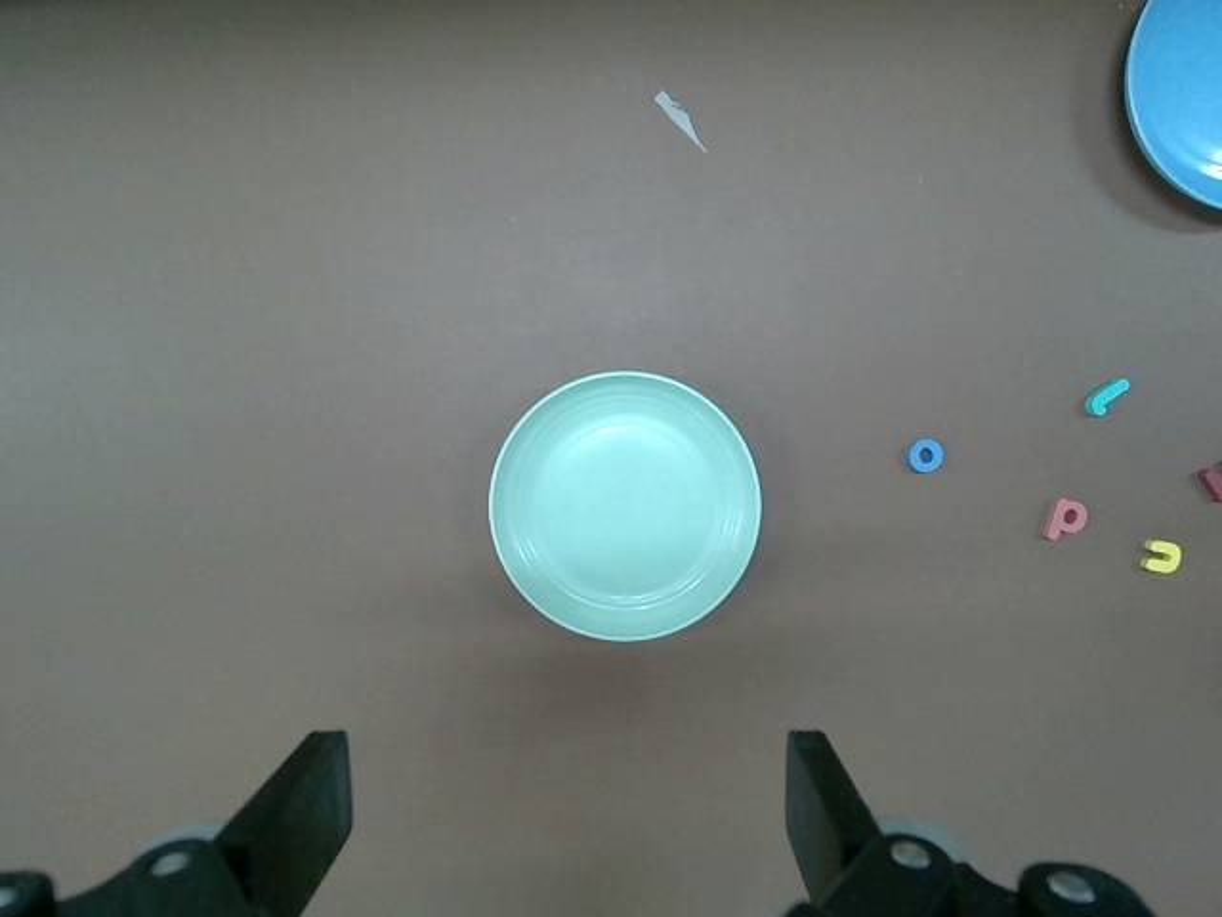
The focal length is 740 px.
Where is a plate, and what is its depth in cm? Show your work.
Pixel: (625, 482)
Edge pixels: (530, 601), (720, 410)
Apparent size = sqrt((720 - 530)^2 + (601 - 410)^2) = 269 px
Actual size: about 19.7 cm
Distance from the camera = focal length * actual size / apparent size = 740 * 19.7 / 269 = 54.2 cm
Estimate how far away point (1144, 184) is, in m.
0.54
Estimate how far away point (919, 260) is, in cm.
54.5
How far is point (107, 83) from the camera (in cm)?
54.0
